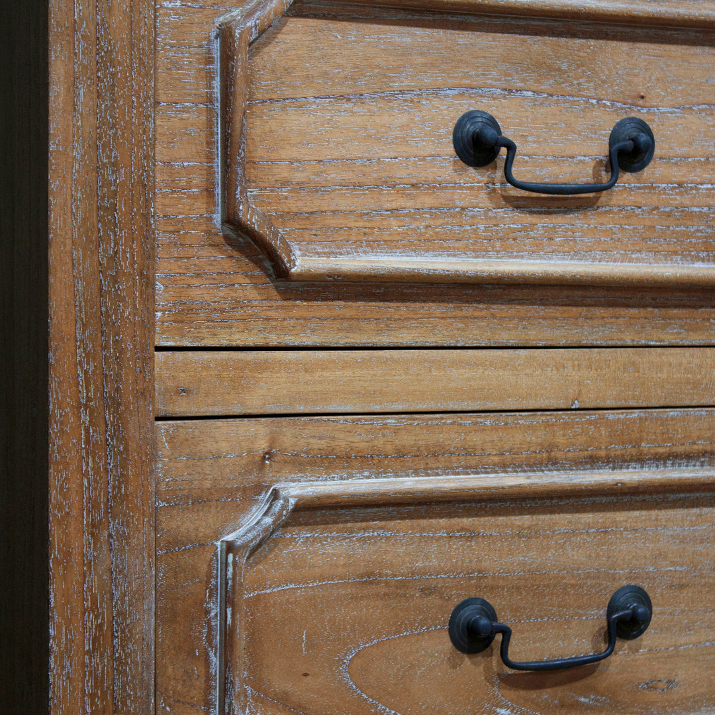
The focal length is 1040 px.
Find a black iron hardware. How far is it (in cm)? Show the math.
Location: (490, 140)
Edges: (455, 145), (652, 157)
Apparent size = sqrt((652 - 455)**2 + (157 - 145)**2) = 197 px
True size ~ 10.9 cm
Depth = focal length * true size / apparent size = 1040 * 10.9 / 197 = 57.5 cm
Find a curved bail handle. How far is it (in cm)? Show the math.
Location: (486, 626)
Edges: (450, 636), (649, 620)
Apparent size = sqrt((649 - 450)**2 + (636 - 620)**2) = 200 px
True size ~ 11.1 cm
Depth = focal length * true size / apparent size = 1040 * 11.1 / 200 = 57.7 cm
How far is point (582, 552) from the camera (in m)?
0.593
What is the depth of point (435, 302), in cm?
57.6
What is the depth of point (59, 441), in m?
0.533
